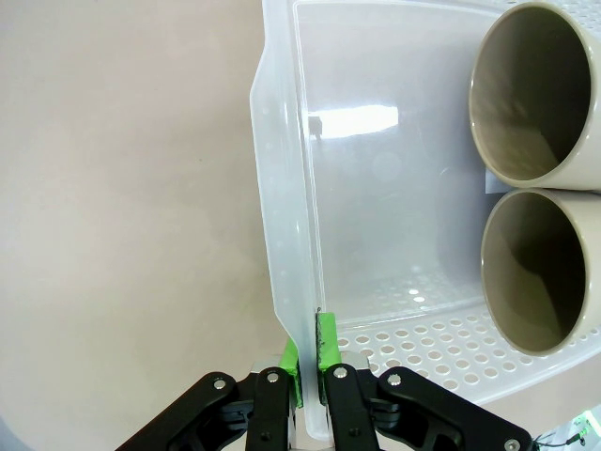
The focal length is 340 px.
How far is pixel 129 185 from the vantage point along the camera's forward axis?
196mm

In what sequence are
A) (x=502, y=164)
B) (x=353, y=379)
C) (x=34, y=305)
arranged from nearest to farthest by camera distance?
(x=353, y=379)
(x=502, y=164)
(x=34, y=305)

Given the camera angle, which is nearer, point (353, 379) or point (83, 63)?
point (353, 379)

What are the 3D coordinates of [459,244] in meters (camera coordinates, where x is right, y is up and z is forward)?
(0.101, -0.009, 0.198)

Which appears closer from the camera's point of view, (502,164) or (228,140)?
(502,164)

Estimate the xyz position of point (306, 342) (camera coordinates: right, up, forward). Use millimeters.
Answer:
(2, -39, 115)

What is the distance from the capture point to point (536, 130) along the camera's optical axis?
6.05 inches

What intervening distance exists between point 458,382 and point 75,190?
0.262m

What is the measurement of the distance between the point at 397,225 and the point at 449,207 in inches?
1.38

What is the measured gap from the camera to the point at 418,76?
0.169 m

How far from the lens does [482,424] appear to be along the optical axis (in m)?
0.069

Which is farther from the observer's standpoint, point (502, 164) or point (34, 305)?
point (34, 305)

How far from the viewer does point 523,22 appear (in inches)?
4.62

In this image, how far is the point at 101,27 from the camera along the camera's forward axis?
0.168 metres

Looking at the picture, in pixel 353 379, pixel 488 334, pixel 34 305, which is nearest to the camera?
pixel 353 379

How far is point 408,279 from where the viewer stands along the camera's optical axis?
20.1cm

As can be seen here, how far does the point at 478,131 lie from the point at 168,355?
0.819 ft

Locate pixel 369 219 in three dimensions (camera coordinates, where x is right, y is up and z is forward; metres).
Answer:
(0.040, 0.006, 0.193)

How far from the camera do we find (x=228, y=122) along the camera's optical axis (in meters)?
0.186

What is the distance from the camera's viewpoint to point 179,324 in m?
0.221

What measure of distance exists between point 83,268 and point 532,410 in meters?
0.418

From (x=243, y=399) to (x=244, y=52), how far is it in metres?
0.173

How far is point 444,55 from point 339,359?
6.68 inches
